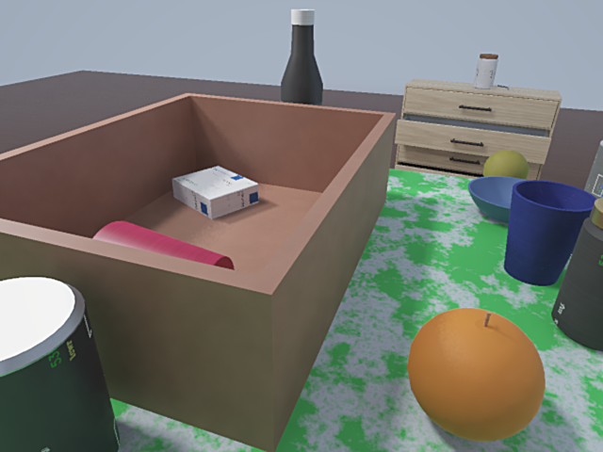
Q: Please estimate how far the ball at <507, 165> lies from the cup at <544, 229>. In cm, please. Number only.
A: 23.4
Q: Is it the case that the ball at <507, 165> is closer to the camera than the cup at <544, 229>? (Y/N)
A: N.
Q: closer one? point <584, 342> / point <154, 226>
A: point <584, 342>
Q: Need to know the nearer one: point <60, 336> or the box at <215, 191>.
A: point <60, 336>
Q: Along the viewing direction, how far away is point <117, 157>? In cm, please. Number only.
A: 50.3
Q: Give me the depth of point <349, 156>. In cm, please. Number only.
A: 57.9
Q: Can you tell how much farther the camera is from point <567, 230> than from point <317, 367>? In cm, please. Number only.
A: 6.1
